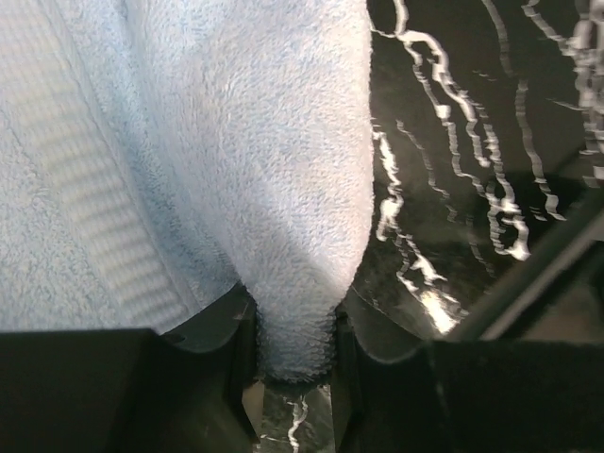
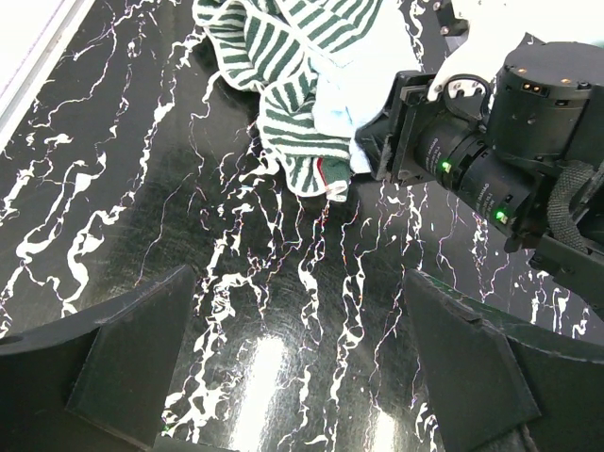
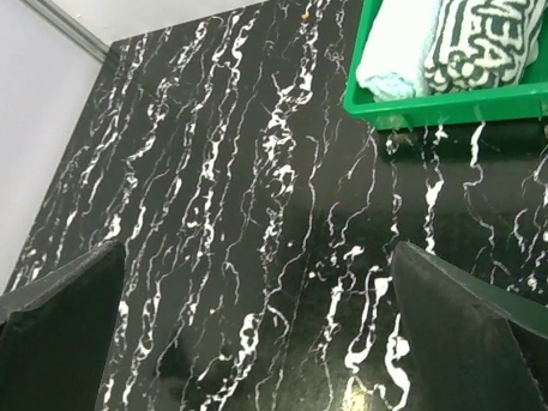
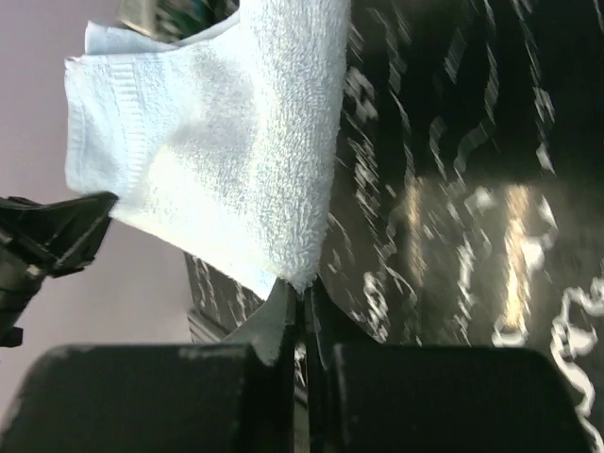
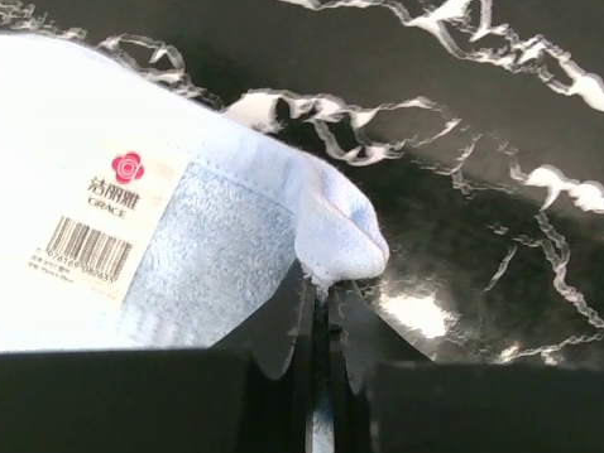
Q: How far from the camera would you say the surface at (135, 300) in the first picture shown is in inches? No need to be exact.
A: Around 5 inches.
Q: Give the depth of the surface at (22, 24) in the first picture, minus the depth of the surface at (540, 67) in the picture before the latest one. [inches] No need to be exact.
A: -4 inches.
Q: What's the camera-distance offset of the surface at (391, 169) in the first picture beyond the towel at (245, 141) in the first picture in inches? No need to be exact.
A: Around 3 inches.
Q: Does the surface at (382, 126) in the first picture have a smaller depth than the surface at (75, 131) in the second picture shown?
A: Yes.
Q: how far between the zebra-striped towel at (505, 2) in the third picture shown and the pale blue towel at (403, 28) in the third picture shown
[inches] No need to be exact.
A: Around 4 inches.
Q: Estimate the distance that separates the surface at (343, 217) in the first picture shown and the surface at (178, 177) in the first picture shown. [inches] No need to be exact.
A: Around 2 inches.
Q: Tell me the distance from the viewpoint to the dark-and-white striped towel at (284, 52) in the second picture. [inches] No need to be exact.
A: Around 16 inches.
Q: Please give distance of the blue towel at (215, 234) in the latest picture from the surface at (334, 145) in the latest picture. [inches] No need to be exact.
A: Around 2 inches.
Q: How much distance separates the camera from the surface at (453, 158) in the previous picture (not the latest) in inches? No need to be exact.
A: Around 11 inches.
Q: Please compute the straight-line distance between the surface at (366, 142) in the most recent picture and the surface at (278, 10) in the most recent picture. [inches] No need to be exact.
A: Around 2 inches.
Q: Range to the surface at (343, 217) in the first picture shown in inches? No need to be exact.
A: Around 4 inches.
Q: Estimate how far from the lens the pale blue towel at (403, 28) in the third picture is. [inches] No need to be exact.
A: Around 20 inches.
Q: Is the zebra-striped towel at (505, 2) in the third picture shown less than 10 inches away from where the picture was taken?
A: No.
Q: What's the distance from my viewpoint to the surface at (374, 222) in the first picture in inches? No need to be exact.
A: Around 7 inches.
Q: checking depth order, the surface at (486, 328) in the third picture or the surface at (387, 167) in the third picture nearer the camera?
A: The surface at (486, 328) in the third picture.
